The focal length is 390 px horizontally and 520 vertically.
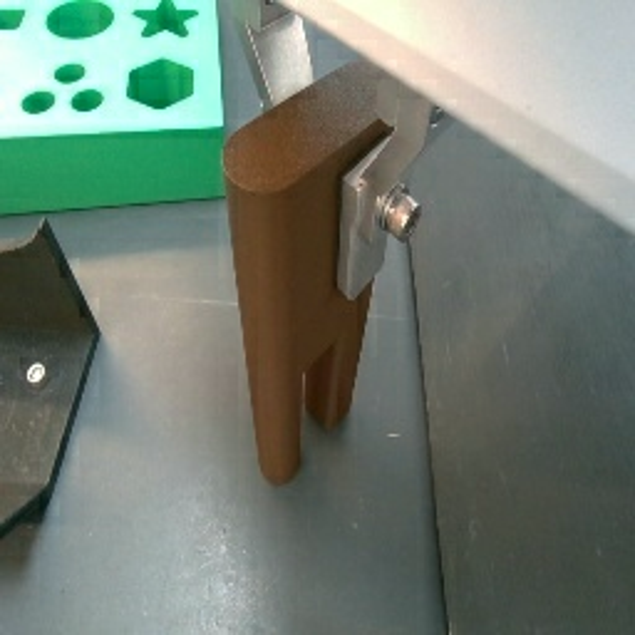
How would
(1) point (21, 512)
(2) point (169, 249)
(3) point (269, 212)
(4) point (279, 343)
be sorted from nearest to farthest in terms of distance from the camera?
(3) point (269, 212), (4) point (279, 343), (1) point (21, 512), (2) point (169, 249)

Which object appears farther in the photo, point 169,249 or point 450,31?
point 169,249

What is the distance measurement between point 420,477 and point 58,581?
192 mm

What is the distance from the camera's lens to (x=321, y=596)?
193mm

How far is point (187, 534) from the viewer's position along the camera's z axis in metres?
0.20

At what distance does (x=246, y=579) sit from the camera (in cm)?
19.4

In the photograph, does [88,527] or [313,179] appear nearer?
[313,179]

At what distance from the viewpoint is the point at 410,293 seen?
283 mm

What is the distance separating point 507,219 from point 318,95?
0.16 metres

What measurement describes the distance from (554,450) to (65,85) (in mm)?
352

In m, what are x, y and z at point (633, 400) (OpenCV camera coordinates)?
(0.136, 0.026, 0.162)

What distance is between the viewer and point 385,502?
0.709ft

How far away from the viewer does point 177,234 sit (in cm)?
29.0

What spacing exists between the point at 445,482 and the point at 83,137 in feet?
0.92

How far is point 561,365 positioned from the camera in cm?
18.7

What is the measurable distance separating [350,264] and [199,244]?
0.18 m

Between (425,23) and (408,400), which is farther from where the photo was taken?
(408,400)

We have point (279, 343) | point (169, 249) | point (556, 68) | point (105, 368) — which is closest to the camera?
point (556, 68)

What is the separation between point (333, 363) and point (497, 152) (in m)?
0.17

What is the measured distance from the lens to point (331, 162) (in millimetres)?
117

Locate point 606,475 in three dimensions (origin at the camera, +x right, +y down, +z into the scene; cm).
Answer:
(12.4, 4.9, 16.0)

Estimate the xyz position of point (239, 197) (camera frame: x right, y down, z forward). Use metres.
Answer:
(-0.020, -0.026, 0.109)

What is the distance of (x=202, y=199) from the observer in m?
0.31
